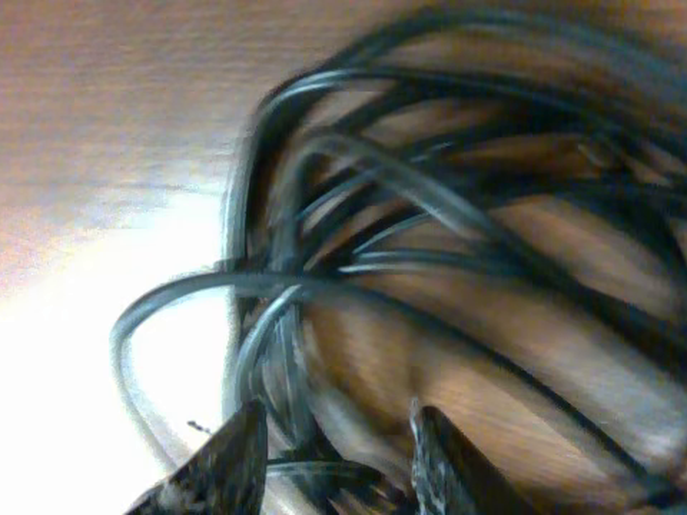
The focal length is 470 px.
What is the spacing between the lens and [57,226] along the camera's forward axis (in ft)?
0.49

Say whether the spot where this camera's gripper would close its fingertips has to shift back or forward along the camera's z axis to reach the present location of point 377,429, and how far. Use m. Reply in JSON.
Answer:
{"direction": "forward", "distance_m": 0.018}

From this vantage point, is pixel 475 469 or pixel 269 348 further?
pixel 269 348

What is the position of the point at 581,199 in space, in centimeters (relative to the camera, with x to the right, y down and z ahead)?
(3.8, -0.9, 7.4)

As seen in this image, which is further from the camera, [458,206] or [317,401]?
[317,401]

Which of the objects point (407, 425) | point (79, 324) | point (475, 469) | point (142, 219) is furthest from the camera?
point (79, 324)

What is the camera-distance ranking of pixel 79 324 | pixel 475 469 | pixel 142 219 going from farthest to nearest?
pixel 79 324
pixel 142 219
pixel 475 469

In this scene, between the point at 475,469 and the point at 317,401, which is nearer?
the point at 475,469

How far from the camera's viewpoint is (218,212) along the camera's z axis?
0.375 feet

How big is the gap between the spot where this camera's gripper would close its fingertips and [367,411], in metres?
0.02

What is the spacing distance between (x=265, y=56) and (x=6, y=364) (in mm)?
203

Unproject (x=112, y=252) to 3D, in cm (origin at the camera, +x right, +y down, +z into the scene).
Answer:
(-7.1, -0.2, 14.1)

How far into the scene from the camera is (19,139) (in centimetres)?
14.1

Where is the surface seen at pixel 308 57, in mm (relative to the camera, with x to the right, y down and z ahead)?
(-7, -38, 88)

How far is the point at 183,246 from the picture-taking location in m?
0.12

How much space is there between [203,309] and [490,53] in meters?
0.10

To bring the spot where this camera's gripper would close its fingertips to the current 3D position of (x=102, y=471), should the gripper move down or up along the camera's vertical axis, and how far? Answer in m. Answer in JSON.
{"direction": "down", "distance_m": 0.062}

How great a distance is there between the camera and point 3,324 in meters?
0.20

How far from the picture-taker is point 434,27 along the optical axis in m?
0.08

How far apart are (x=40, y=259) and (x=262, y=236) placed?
0.340ft

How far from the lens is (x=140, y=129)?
0.12 m

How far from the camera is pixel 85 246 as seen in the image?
0.482 ft

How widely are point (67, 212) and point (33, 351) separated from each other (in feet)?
0.28

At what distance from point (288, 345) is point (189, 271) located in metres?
0.04

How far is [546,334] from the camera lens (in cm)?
8.7

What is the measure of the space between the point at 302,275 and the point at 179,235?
4.2 cm

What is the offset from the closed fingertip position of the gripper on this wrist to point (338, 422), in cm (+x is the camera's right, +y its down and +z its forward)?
(-0.1, 0.7, 2.1)
